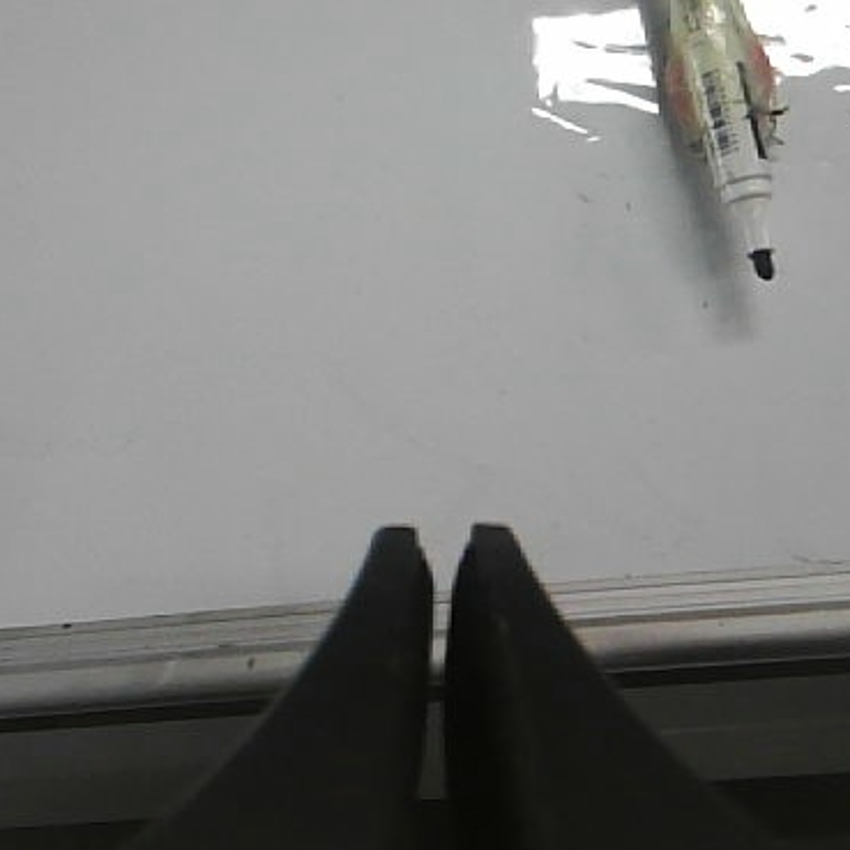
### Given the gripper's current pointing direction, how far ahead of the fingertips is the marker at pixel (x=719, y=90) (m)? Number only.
0.201

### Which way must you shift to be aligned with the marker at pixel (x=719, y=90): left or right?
right

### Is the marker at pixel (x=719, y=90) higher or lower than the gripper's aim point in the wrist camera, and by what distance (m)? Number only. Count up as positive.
0.015

